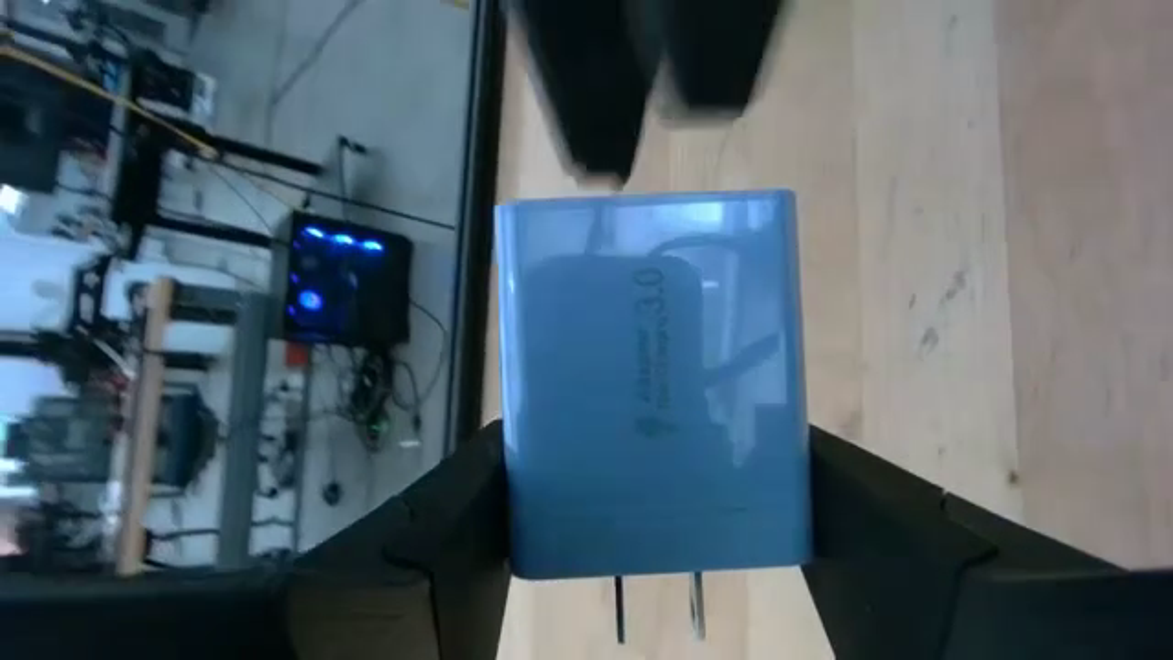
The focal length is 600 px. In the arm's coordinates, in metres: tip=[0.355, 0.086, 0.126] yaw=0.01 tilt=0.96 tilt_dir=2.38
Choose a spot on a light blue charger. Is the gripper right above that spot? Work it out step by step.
Light blue charger: at (653, 374)
Going straight down, the gripper lands at: (646, 439)
Offset right in the picture ≈ 0.018 m
Offset up in the picture ≈ 0.007 m
Picture right, in the arm's axes = (cos(yaw), sin(yaw)) = (cos(0.01), sin(0.01)) = (1.000, 0.010)
Picture up, in the arm's axes = (-sin(yaw), cos(yaw)) = (-0.010, 1.000)
Move = offset right * picture right + offset up * picture up = 0.018 * (1.000, 0.010) + 0.007 * (-0.010, 1.000) = (0.018, 0.007) m
New position = tip + move = (0.355, 0.086) + (0.018, 0.007) = (0.373, 0.093) m
Distance to move = sqrt(0.018^2 + 0.007^2) = 0.019 m
Lined up (within 0.02 m)? 0.019 < 0.02, so yes
